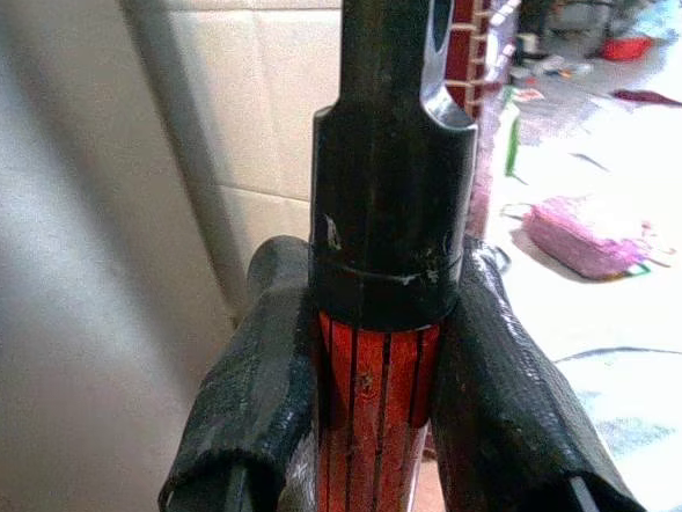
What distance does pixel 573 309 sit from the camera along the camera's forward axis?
1116 mm

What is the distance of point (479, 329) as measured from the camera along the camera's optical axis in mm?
67

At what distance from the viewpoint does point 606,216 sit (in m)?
1.180

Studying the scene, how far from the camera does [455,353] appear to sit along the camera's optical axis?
6.8 centimetres

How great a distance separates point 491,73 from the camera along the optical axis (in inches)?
18.54

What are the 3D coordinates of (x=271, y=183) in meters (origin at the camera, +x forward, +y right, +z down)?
(0.678, -0.101, -0.105)

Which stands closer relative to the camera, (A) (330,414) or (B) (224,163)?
(A) (330,414)

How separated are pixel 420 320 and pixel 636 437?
100.6 cm

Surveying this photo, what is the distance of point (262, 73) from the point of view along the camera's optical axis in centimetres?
57.3

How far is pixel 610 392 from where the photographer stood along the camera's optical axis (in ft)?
3.080

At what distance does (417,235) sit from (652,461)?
1.003 meters

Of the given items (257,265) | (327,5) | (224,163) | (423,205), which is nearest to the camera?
(423,205)

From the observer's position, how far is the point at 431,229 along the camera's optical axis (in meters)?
0.063

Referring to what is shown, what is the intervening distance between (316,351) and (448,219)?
1.07 inches

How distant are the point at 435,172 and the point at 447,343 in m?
0.027

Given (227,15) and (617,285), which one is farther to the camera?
(617,285)

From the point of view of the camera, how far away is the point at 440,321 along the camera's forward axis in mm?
71

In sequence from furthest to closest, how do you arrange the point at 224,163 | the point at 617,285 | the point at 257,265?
the point at 617,285
the point at 224,163
the point at 257,265

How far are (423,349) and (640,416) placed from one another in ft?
3.390

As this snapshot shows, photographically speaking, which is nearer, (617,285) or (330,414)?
(330,414)

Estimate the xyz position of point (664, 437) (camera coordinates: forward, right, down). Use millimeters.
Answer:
(863, 583, 327)

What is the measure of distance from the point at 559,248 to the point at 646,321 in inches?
10.18

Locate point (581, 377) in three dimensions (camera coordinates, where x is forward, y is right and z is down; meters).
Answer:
(0.972, 0.491, 0.247)
